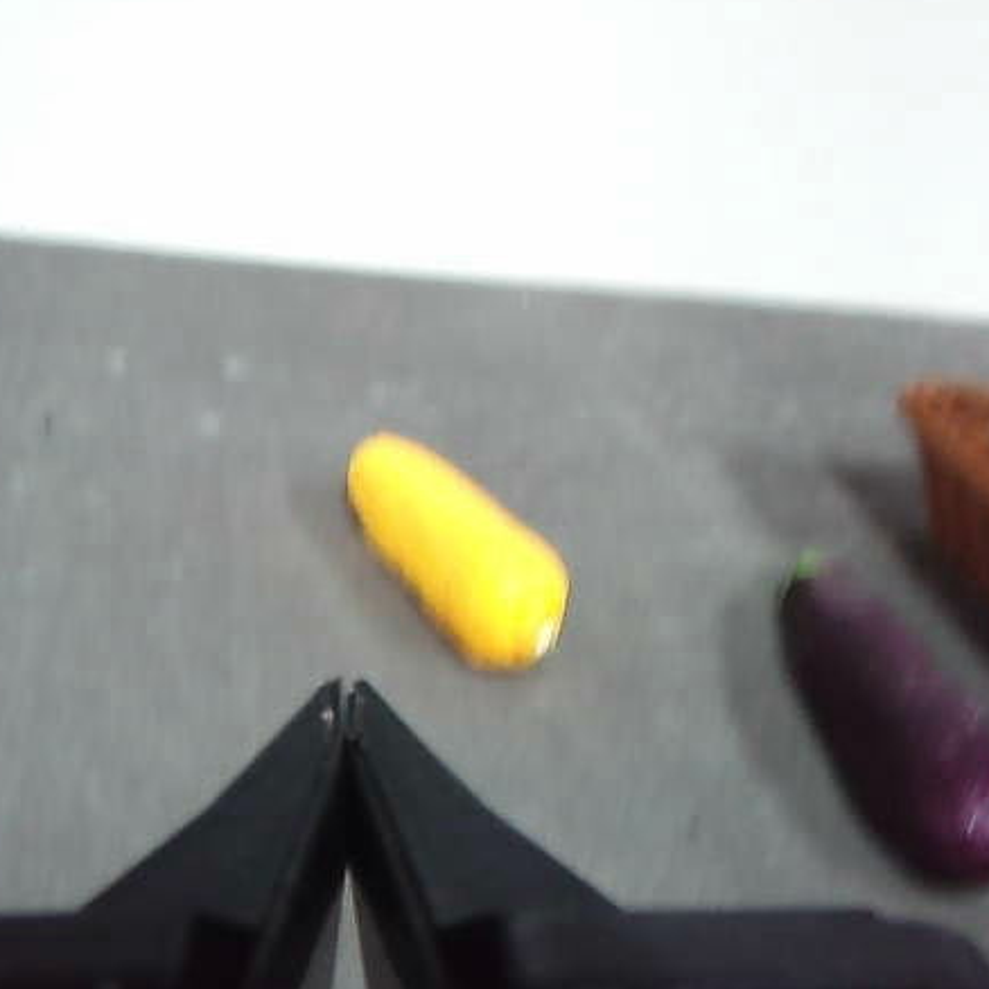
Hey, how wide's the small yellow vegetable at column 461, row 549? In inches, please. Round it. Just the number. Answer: 2
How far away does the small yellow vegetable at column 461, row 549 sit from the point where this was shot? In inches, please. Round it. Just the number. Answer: 15
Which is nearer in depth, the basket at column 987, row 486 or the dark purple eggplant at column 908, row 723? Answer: dark purple eggplant
